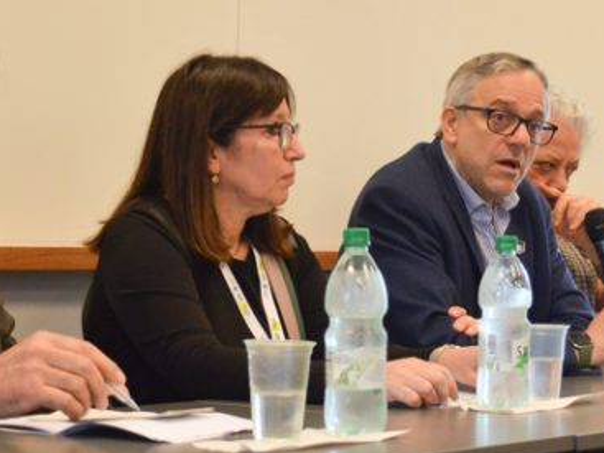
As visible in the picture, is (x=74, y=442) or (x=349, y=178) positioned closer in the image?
(x=74, y=442)

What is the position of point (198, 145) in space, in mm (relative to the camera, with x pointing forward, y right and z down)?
(2348, -158, -123)

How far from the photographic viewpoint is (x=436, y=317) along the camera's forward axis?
2676 mm

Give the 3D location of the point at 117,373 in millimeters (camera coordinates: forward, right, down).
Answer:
(1734, -206, 164)

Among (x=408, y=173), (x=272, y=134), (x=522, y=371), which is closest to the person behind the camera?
(x=522, y=371)

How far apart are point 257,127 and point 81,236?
73 centimetres

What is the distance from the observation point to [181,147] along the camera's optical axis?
2350 mm

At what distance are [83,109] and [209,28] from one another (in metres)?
0.39

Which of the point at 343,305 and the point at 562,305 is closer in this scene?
the point at 343,305

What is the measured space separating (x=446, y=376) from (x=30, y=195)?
1.13 m

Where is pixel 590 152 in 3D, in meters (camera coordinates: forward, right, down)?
(4.41, 0.82, -0.21)

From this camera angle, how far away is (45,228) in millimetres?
2903

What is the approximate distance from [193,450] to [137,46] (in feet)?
5.36

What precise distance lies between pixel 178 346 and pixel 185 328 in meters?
0.03

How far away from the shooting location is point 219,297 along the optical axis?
7.65 ft

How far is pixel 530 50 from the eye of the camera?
415cm

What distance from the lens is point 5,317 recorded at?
2.19 meters

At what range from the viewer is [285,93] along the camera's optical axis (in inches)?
96.1

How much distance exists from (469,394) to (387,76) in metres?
1.58

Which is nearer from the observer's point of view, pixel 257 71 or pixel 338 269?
pixel 338 269

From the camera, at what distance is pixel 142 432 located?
1.62 meters

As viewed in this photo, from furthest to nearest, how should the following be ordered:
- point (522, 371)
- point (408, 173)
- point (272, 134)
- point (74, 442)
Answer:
1. point (408, 173)
2. point (272, 134)
3. point (522, 371)
4. point (74, 442)

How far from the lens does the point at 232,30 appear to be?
3271mm
